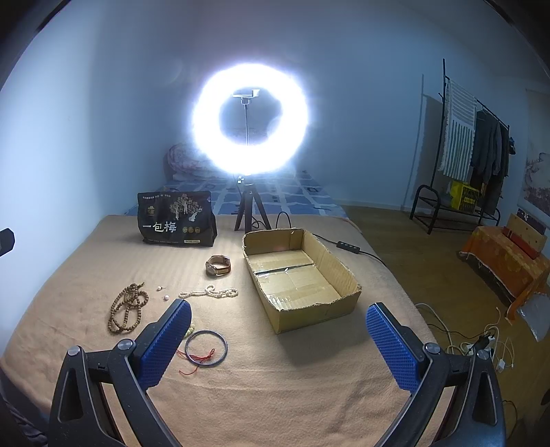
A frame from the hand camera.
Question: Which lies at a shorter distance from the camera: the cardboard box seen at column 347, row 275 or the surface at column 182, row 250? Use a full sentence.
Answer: When the cardboard box seen at column 347, row 275 and the surface at column 182, row 250 are compared by distance to the camera, the closer is the cardboard box seen at column 347, row 275.

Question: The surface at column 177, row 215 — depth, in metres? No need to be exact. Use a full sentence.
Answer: The estimated depth of the surface at column 177, row 215 from the camera is 0.53 metres.

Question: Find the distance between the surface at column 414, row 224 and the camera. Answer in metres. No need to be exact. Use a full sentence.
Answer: Seen from the camera, the surface at column 414, row 224 lies at a depth of 1.70 metres.

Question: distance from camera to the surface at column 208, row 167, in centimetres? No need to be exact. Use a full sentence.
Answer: The surface at column 208, row 167 has a depth from the camera of 121 centimetres.

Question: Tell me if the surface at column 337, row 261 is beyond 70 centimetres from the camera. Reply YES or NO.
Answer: NO.

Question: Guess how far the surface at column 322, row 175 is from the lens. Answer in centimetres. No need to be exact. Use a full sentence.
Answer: The surface at column 322, row 175 appears at a camera distance of 179 centimetres.

